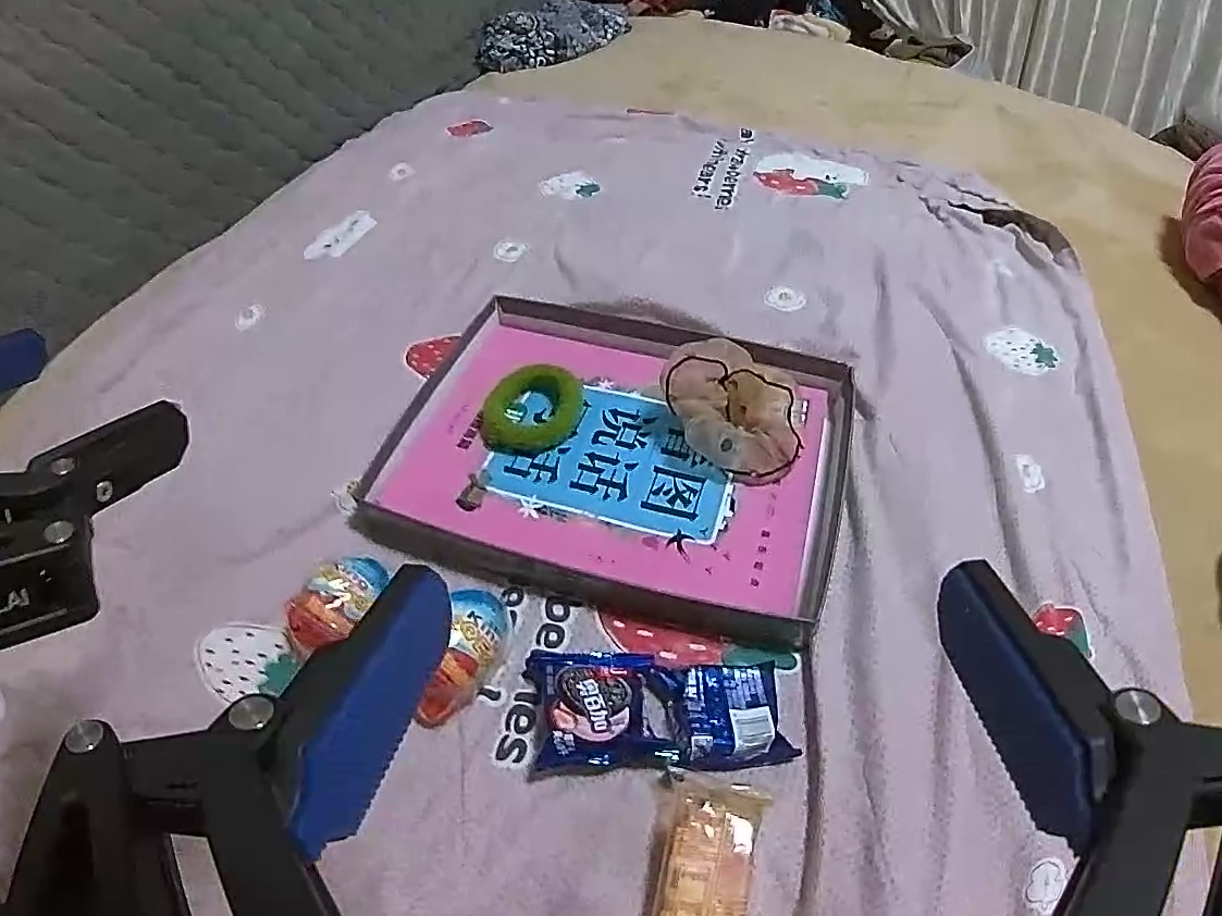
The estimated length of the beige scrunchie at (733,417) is 11.0 cm.
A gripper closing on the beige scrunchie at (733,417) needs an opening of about 7.7 cm.
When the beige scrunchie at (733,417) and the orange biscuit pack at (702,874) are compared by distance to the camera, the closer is the orange biscuit pack.
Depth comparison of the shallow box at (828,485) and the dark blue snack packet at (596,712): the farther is the shallow box.
